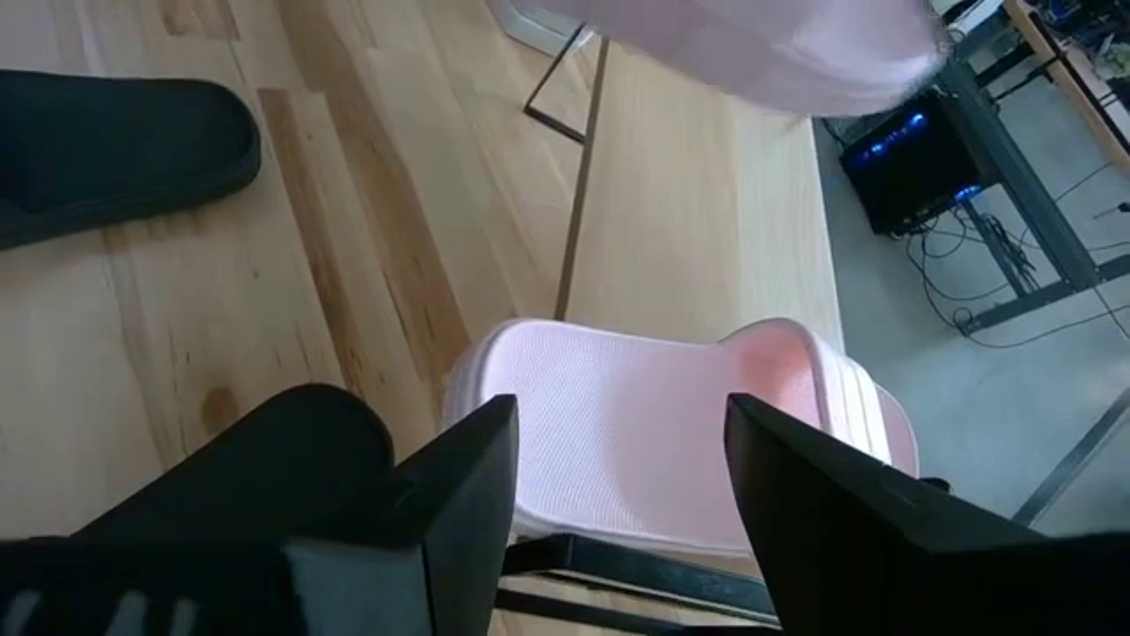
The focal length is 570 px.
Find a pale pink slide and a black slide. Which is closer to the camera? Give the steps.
Pale pink slide: at (622, 394), depth: about 21.4 cm
Black slide: at (124, 149), depth: about 30.2 cm
Compare the depths: 21.4 < 30.2
Closer: pale pink slide
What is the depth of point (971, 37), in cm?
280.1
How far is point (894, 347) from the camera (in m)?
2.433
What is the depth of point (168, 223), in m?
0.325
